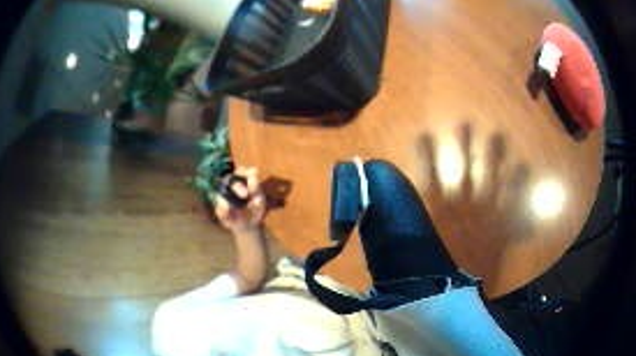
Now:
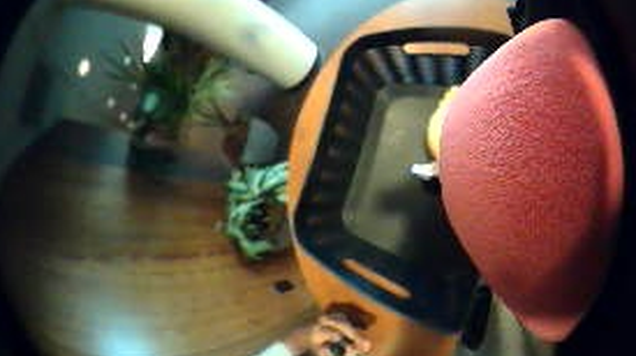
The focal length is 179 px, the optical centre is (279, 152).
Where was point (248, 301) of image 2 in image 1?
[215, 251]
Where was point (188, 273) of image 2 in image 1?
[158, 225]
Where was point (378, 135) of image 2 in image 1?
[288, 24]
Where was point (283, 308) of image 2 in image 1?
hidden
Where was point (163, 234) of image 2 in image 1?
[138, 195]
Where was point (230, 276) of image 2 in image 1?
[198, 229]
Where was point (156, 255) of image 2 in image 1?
[129, 210]
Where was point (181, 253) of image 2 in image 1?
[154, 209]
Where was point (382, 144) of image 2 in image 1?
[291, 28]
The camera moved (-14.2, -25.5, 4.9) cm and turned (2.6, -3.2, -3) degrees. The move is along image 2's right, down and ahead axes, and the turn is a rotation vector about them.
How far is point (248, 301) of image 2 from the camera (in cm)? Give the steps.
Same point in image 1: (215, 251)
Lens distortion: too large to triangulate
Estimated depth ≈ 74.2 cm
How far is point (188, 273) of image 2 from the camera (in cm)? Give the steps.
Same point in image 1: (158, 225)
Lens distortion: too large to triangulate
Estimated depth ≈ 78.4 cm
